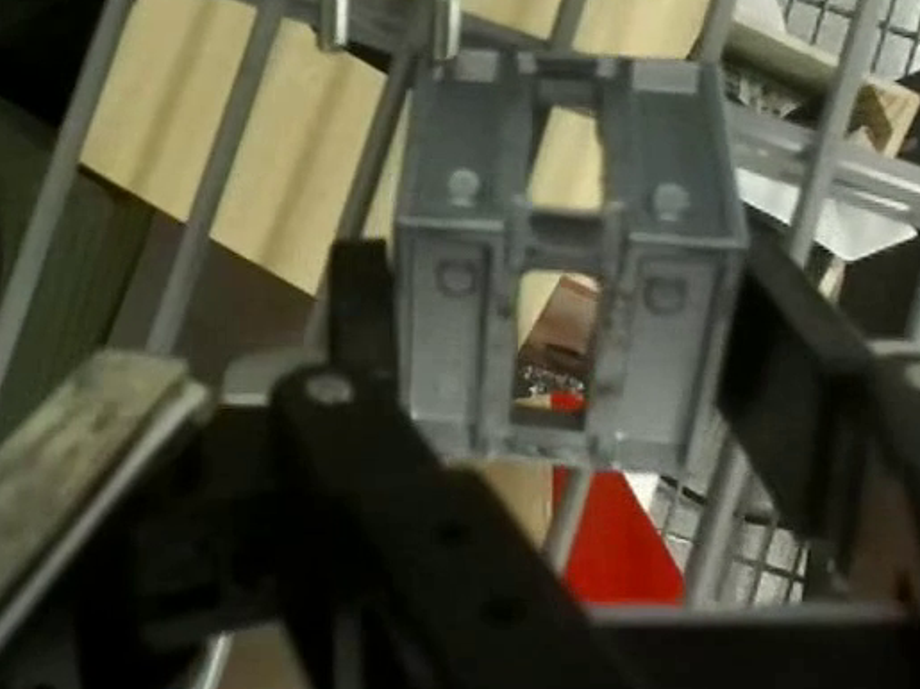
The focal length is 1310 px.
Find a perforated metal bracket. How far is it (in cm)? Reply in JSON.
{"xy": [654, 243], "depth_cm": 16.0}
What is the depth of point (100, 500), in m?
0.106
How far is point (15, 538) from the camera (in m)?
0.102
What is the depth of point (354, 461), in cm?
10.9
